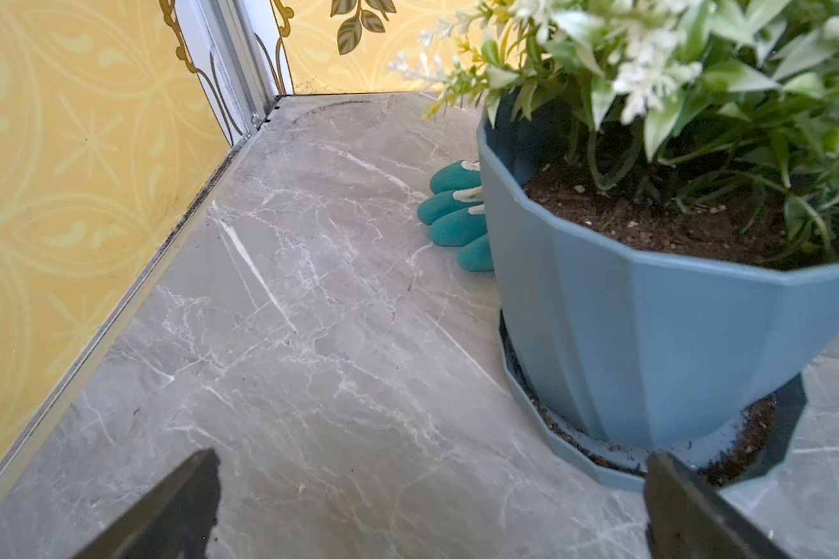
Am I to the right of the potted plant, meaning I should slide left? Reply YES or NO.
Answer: NO.
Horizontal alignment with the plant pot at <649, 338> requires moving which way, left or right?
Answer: Right.
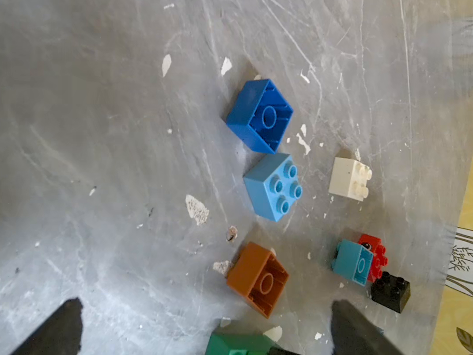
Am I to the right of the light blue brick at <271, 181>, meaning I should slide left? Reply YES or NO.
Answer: NO.
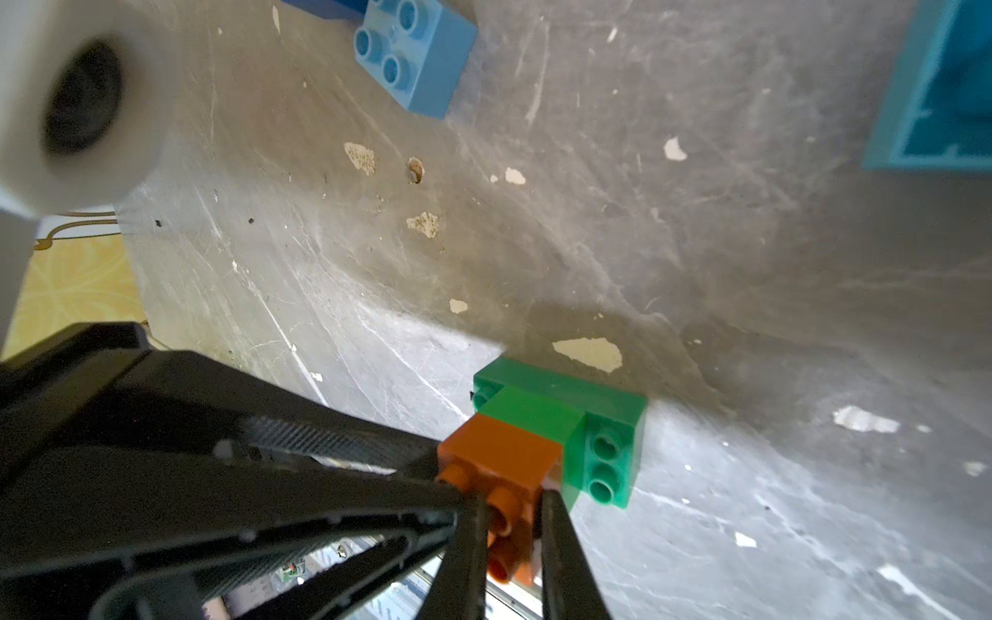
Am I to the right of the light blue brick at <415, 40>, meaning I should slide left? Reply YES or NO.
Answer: YES.
